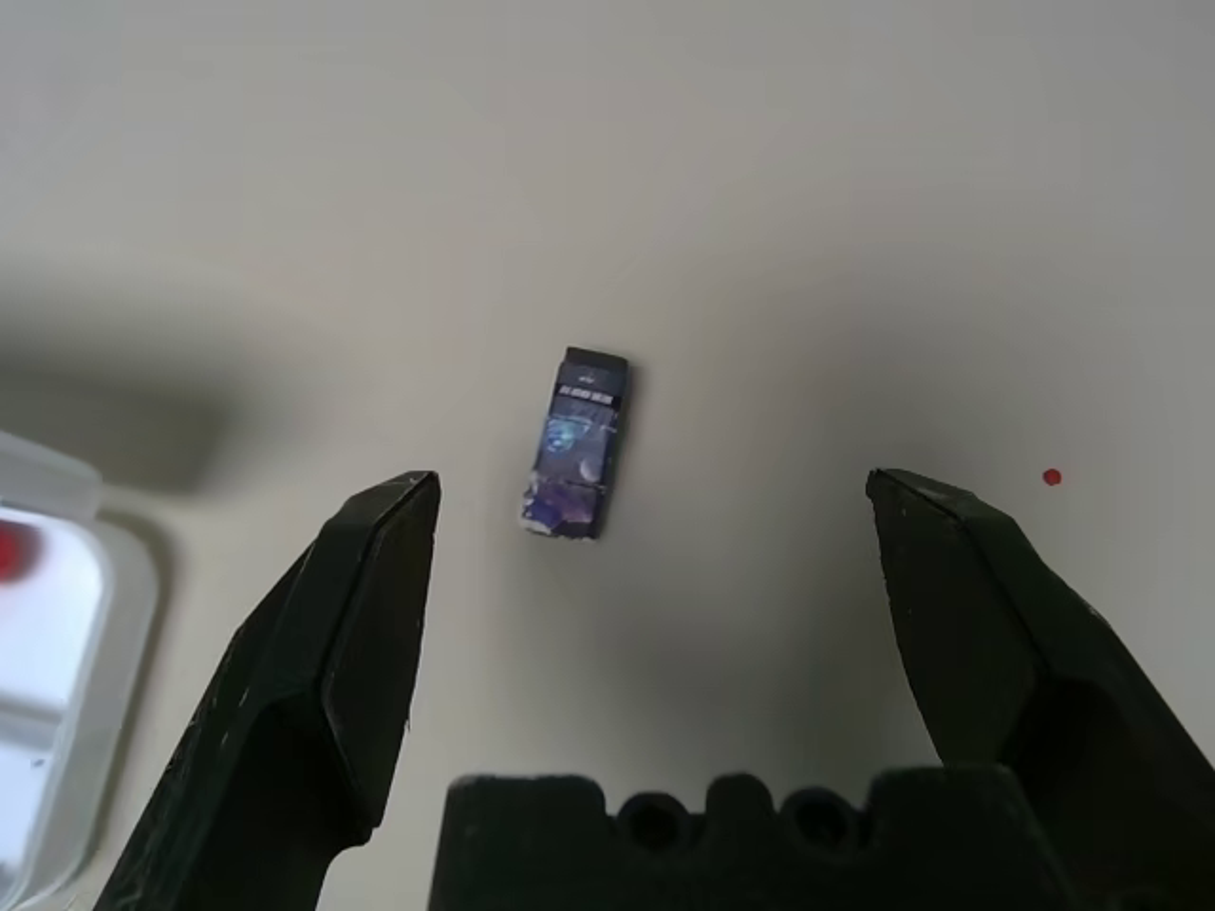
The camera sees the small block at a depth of 16.6 centimeters.
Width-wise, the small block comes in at 1.8 centimeters.
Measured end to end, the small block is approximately 4.2 centimeters.
